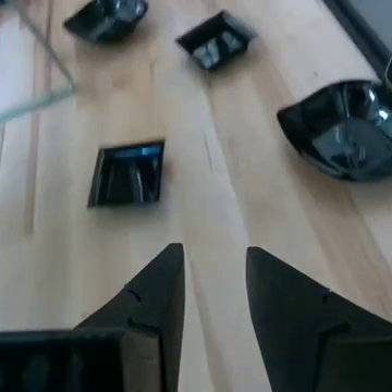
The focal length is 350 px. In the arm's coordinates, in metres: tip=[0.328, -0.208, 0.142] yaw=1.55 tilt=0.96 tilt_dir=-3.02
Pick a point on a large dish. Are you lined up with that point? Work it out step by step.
Large dish: pixel (357, 131)
Going straight down, the gripper lands at: (247, 349)
Error right in the image ~ 0.094 m
Error up in the image ~ 0.137 m
Image right, in the arm's axes = (cos(yaw), sin(yaw)) = (cos(1.55), sin(1.55)) = (0.021, 1.000)
Image up, in the arm's axes = (-sin(yaw), cos(yaw)) = (-1.000, 0.021)
Move = error right * image right + error up * image up = 0.094 * (0.021, 1.000) + 0.137 * (-1.000, 0.021) = (-0.135, 0.097) m
New position = tip + move = (0.328, -0.208) + (-0.135, 0.097) = (0.193, -0.111) m
Distance to move = sqrt((-0.135)**2 + 0.097**2) = 0.166 m
Lined up (within 0.02 m)? 0.166 >= 0.02, so no
